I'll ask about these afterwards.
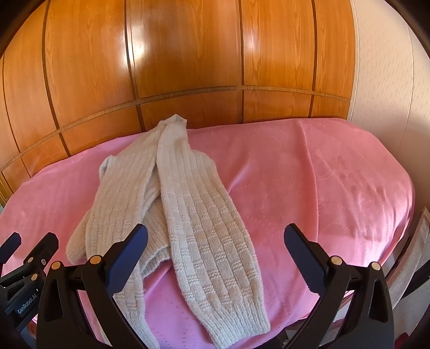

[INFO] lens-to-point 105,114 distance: 41.7 cm.
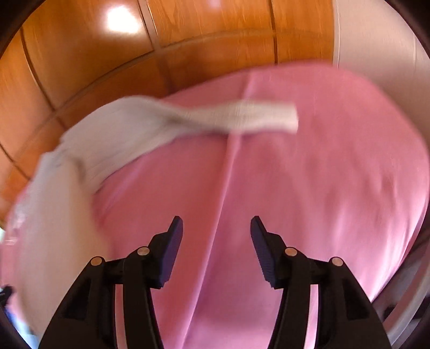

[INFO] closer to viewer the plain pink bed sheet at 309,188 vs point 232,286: Point 232,286.
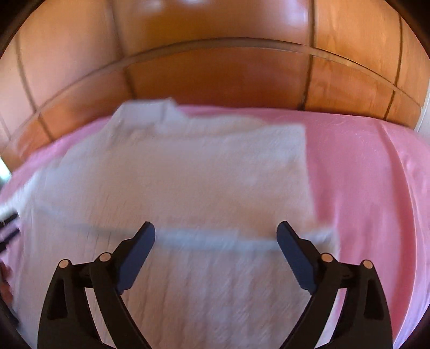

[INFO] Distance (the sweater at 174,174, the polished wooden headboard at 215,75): 24.7 cm.
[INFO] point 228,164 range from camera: 17.1 cm.
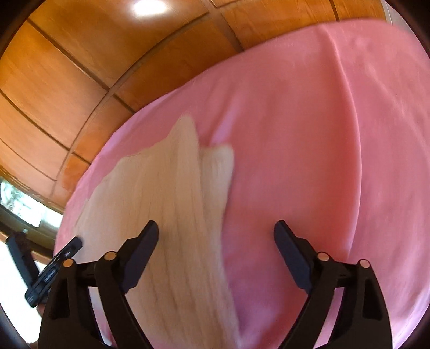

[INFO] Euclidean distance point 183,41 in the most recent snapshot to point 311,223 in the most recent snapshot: 48.2 cm.
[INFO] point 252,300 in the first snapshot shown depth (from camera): 15.7 cm.
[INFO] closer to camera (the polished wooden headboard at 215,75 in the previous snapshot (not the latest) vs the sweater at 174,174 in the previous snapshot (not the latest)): The sweater.
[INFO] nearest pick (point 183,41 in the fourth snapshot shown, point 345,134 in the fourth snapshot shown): Point 345,134 in the fourth snapshot shown.
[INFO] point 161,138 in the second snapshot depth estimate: 25.1 cm.
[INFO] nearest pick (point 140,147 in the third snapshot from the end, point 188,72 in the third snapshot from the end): Point 140,147 in the third snapshot from the end.
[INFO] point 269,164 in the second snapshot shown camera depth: 19.6 cm.
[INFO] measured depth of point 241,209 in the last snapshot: 13.6 cm.
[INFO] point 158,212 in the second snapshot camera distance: 18.3 cm.
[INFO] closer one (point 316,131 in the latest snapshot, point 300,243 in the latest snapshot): Point 300,243 in the latest snapshot.
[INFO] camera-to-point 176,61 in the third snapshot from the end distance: 37.0 cm.
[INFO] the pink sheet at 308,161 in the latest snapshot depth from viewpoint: 12.3 cm.
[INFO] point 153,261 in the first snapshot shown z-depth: 18.4 cm.
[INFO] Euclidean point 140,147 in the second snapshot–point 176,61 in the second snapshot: 30.3 cm.
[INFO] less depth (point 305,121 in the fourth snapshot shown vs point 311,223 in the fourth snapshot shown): Point 311,223 in the fourth snapshot shown.
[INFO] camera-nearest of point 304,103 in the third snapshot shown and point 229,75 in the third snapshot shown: Point 229,75 in the third snapshot shown.
